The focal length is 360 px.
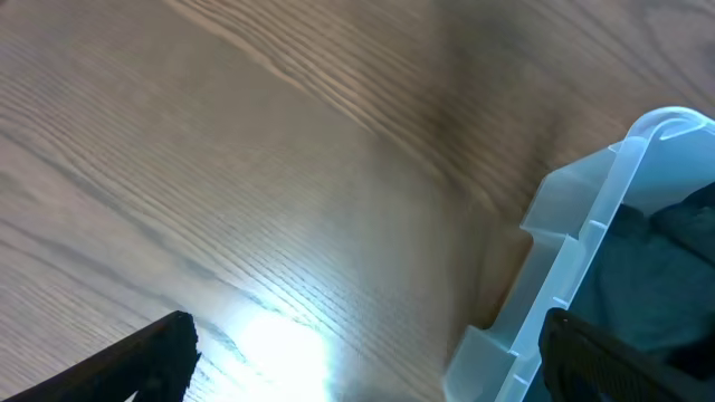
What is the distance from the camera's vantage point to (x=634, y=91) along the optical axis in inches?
13.88

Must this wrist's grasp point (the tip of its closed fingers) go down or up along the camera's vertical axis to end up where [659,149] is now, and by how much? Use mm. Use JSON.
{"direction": "up", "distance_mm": 69}

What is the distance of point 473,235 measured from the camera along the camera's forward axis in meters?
0.343

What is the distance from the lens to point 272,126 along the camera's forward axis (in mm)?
341

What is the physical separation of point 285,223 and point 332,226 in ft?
0.143

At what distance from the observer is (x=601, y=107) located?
1.152ft

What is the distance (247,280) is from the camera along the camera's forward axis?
33.5 cm

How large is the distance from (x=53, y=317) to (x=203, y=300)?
0.455 ft

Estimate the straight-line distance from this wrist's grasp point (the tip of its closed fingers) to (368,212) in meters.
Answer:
0.247

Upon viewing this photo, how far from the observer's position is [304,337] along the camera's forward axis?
335 mm

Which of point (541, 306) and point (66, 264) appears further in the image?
point (66, 264)

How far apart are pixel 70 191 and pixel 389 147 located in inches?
11.80

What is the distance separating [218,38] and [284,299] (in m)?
0.255

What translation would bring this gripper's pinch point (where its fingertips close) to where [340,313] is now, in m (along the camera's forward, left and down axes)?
(0.241, 0.017, 0.070)

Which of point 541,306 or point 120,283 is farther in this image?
point 120,283

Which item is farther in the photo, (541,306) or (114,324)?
(114,324)

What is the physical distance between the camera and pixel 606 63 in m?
0.353

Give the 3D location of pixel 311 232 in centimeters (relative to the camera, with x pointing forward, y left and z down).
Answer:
(33.9, 4.5, 2.9)

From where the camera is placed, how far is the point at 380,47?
34.7cm

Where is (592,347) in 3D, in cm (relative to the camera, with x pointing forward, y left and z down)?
(7.6, -5.0, 3.1)

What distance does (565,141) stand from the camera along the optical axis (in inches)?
13.73

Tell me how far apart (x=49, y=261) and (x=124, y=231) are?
7.4 cm

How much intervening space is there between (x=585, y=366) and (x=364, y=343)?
0.278 meters

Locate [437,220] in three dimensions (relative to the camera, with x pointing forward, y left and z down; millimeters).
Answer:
(342, -73, 17)

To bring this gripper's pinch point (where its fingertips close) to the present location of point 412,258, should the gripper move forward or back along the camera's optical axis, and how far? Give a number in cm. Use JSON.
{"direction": "forward", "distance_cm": 24.5}
